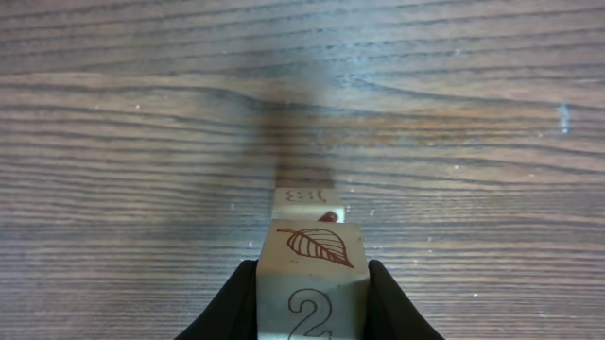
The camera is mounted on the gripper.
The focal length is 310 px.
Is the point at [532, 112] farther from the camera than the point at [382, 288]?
Yes.
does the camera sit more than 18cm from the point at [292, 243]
No.
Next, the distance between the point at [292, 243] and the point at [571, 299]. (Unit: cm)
About 18.6cm.
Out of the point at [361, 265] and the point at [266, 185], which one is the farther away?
The point at [266, 185].
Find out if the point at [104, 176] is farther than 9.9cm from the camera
Yes.
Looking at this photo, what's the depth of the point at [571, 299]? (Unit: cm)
About 17.6cm.
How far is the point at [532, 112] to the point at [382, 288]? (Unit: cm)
About 13.6cm.
